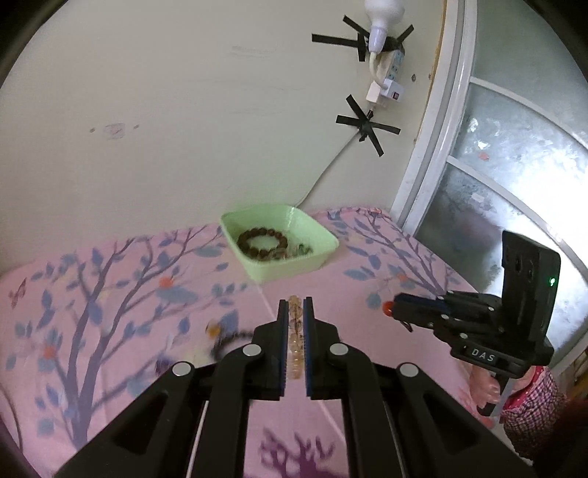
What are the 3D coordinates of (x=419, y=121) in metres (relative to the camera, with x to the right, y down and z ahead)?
(0.384, -0.396, 0.532)

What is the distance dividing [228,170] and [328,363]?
0.38 m

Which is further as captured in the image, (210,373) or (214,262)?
(214,262)

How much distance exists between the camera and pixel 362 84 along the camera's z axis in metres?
0.38

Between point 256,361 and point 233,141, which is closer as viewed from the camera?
point 256,361

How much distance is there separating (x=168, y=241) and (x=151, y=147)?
0.18 m

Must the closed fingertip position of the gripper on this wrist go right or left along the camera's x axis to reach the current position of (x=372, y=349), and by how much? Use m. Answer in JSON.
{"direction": "right", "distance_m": 0.107}

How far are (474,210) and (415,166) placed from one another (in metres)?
0.23

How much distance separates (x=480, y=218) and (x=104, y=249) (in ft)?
2.98

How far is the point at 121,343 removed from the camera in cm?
20.3

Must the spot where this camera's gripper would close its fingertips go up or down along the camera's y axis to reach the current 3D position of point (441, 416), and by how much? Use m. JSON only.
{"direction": "down", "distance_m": 0.016}

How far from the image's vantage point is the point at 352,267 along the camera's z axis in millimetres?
422

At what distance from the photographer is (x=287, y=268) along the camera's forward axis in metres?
0.34

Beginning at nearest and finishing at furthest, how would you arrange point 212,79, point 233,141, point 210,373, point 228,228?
point 210,373, point 212,79, point 233,141, point 228,228

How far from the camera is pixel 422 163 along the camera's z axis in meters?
0.58

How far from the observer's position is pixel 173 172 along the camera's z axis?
32.6 cm

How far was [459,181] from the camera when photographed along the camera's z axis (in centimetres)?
50.9

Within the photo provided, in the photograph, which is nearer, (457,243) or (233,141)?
(233,141)

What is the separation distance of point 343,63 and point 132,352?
1.945ft

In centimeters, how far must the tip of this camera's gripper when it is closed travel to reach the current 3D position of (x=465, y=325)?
14.0

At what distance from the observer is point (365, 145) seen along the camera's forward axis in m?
0.49

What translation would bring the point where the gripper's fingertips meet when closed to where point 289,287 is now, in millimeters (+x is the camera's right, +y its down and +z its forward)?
(-7, 22, 219)

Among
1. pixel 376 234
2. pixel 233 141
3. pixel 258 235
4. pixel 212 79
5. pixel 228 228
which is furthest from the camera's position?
pixel 376 234

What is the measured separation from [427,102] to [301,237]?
0.58 m

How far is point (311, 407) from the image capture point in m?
0.20

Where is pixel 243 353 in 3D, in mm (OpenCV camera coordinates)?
(-19, 38, 75)

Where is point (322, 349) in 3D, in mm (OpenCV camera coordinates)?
(11, 39, 82)
